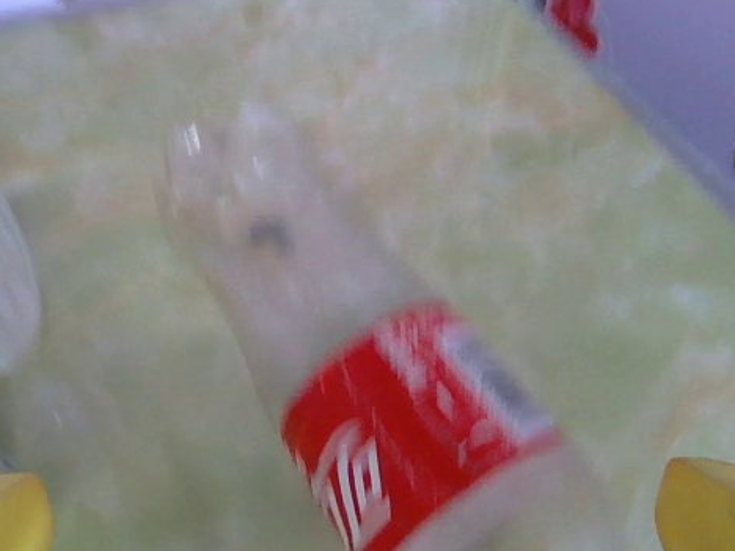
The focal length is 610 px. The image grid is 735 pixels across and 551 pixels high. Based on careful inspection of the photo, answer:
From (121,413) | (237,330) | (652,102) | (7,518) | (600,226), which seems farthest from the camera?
(652,102)

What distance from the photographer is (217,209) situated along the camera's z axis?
0.873 feet

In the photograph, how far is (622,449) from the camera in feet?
0.661

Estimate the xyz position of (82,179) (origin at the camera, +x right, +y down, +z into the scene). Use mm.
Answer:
(-133, -45, 278)

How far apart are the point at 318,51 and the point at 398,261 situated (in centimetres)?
15.9

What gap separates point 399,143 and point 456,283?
0.086 meters

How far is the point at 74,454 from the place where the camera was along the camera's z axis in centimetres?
19.8

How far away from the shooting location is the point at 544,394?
0.213m

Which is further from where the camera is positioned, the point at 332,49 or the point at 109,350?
the point at 332,49

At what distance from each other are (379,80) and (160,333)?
181 mm

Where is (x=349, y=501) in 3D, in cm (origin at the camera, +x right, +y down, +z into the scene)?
(-0.4, 5.2, 14.3)

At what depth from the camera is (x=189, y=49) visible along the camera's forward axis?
13.57 inches

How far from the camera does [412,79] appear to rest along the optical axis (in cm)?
32.7

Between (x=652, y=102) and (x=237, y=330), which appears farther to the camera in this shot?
(x=652, y=102)

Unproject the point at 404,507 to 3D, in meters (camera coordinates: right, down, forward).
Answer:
(0.008, 0.050, 0.135)

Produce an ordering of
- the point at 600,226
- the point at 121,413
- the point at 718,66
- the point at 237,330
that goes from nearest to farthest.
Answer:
1. the point at 121,413
2. the point at 237,330
3. the point at 600,226
4. the point at 718,66

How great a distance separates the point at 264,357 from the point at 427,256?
0.078m

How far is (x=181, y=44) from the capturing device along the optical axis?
1.143 feet

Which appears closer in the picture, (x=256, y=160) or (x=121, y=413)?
(x=121, y=413)

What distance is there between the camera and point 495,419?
14.2cm

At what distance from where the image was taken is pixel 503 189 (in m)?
0.275

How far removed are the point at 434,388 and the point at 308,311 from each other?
97 millimetres

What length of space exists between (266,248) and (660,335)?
0.507 feet
